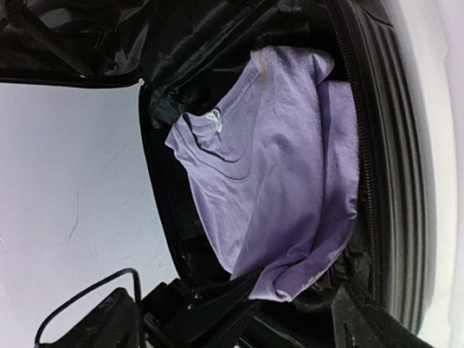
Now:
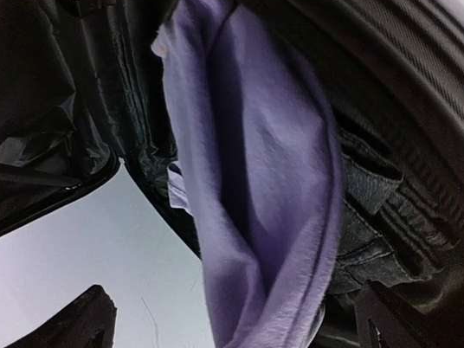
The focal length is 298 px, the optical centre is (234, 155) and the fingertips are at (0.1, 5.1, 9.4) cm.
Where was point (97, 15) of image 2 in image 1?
[238, 6]
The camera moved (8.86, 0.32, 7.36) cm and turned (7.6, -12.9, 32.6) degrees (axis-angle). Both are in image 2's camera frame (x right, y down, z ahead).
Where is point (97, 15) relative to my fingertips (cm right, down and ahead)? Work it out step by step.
In image 1: (238, 6)
Lens distortion: too large to triangulate
Estimated depth ≈ 17.4 cm
Right of the camera ≈ -9.4 cm
Down from the camera ≈ -9.6 cm
From the fingertips = (right, down, depth) - fingertips = (-9.4, -9.6, 17.4) - (0.1, 5.1, 9.4) = (-9.5, -14.7, 8.0) cm
Between the fingers? no
